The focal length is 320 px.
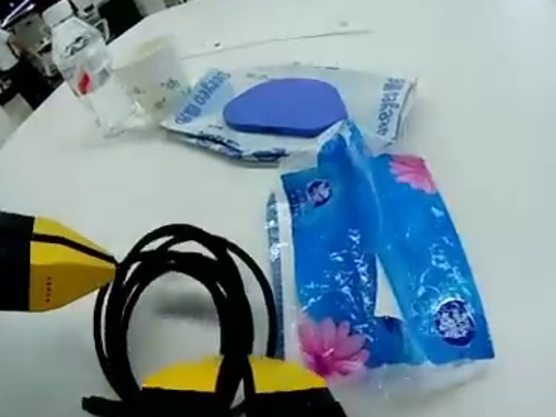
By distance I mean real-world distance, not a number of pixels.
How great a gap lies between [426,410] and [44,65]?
4.465 m

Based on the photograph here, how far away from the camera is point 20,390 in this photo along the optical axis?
0.491ft

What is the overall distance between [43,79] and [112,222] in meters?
4.316

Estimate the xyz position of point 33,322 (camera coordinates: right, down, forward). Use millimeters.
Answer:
(-194, 94, 190)

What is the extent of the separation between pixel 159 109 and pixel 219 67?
0.143m

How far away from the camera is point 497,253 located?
15.8 centimetres

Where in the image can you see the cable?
(172,240)

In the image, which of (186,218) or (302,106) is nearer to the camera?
(186,218)

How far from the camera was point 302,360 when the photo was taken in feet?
0.456

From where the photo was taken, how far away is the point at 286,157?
218 mm

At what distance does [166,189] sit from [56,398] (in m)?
0.188

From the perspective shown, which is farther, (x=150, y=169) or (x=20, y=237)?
(x=150, y=169)

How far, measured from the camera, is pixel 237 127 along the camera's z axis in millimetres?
271

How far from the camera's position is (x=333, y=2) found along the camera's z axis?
0.518 meters

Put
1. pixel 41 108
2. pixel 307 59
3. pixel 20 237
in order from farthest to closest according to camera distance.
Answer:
pixel 41 108 > pixel 307 59 > pixel 20 237

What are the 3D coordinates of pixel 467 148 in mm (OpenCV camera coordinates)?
(149, -46, 214)

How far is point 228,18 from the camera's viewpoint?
22.96 inches

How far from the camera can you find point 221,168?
10.13 inches
